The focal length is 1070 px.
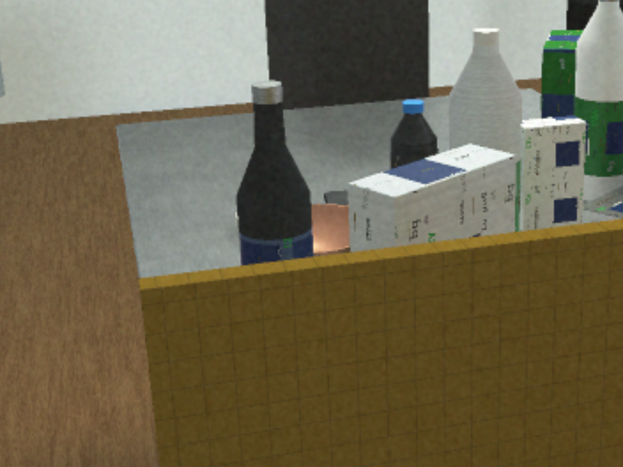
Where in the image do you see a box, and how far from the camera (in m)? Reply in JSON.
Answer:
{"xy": [553, 172], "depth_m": 1.386}

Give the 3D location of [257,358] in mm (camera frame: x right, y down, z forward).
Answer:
(-36, 85, 731)

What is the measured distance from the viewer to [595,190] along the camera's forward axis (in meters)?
1.58

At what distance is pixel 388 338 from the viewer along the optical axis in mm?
747

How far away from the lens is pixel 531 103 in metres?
2.17

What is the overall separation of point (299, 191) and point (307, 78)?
5.915ft

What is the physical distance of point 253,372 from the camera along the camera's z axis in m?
0.73

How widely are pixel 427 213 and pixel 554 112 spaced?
2.524ft

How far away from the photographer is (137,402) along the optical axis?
110.53 inches

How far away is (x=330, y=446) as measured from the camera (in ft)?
2.52

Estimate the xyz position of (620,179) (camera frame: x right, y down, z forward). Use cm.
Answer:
(46.4, -8.1, 157.8)

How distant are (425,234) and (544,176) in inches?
17.46

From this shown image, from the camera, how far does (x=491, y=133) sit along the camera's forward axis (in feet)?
4.08

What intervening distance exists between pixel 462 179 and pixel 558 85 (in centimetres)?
72.3

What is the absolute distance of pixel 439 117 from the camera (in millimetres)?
2094

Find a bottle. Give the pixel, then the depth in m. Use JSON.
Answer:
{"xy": [606, 94], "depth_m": 1.529}
